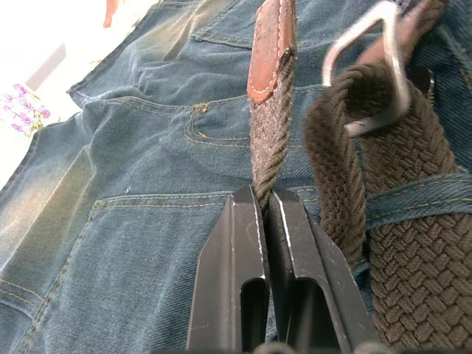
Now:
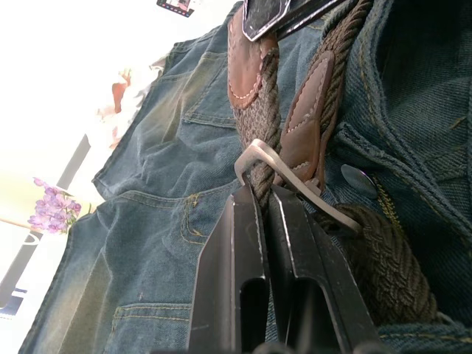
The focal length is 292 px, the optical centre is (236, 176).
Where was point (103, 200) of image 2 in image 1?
[81, 108]
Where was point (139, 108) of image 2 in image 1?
[132, 28]
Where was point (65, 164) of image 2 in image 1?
[26, 77]
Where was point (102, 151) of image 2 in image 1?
[81, 66]
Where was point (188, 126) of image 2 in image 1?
[198, 43]
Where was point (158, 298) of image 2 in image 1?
[150, 190]
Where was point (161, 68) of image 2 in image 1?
out of view
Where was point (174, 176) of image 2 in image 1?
[177, 87]
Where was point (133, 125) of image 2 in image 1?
[123, 45]
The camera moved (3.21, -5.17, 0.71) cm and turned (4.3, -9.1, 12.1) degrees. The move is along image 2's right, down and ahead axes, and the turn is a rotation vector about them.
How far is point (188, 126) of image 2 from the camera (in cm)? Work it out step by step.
Same point in image 1: (198, 43)
Lens distortion: small
Corrected for the turn = (198, 43) rotated by (-4.3, 9.1, -12.1) degrees = (221, 76)
Parallax in y = 76 - 126 = -50 px
Pixels from centre = 76 - 176 = -100 px
Depth = (focal length * move down - pixels from centre * move ahead) / parallax = (292 * (-5.17) - (-100) * 0.71) / (-50) = (-1509.64 - (-71)) / (-50) = -1438.64 / (-50) = 28.8 cm
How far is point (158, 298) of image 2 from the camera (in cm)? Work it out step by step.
Same point in image 1: (150, 190)
Lens distortion: small
Corrected for the turn = (150, 190) rotated by (-4.3, 9.1, -12.1) degrees = (205, 224)
Parallax in y = 224 - 298 = -74 px
Pixels from centre = 224 - 176 = 48 px
Depth = (focal length * move down - pixels from centre * move ahead) / parallax = (292 * (-5.17) - 48 * 0.71) / (-74) = (-1509.64 - 34.08) / (-74) = -1543.72 / (-74) = 20.9 cm
